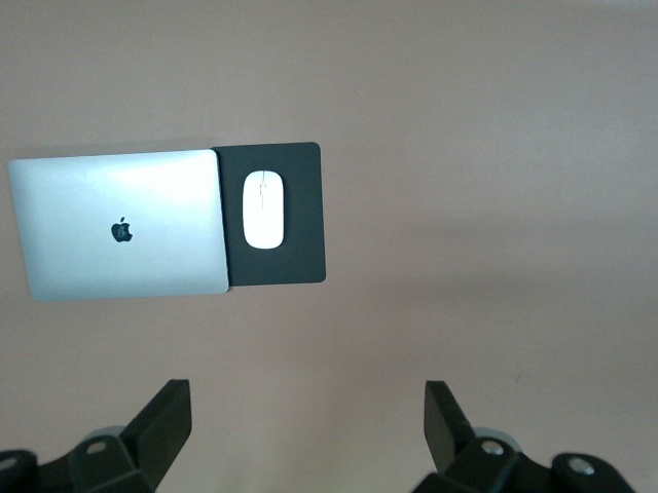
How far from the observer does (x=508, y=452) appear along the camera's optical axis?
103mm

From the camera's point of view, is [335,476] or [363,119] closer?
[363,119]

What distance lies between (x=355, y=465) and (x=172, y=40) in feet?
2.332

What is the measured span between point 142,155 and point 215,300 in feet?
0.774

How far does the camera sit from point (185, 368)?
0.629 m

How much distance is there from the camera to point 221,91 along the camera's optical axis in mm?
563

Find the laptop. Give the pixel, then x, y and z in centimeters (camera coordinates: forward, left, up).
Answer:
(118, 223), at (58.1, 31.3, 4.0)

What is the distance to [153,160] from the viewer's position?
56.7 cm

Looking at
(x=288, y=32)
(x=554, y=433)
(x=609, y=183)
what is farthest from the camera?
(x=554, y=433)

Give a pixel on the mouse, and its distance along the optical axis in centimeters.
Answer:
(263, 207), 57.7 centimeters

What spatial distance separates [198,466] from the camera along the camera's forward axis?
0.657m

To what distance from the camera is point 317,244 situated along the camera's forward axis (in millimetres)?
599

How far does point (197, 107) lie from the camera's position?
22.30 inches

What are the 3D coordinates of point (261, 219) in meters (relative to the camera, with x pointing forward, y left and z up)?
(0.579, 0.103, 0.046)

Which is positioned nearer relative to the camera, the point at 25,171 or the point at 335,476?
the point at 25,171

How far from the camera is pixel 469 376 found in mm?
636

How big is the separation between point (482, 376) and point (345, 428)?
23.7cm

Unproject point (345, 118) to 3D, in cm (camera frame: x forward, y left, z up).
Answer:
(57.1, -2.0, 19.0)

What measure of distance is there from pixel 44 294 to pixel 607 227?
0.862 metres
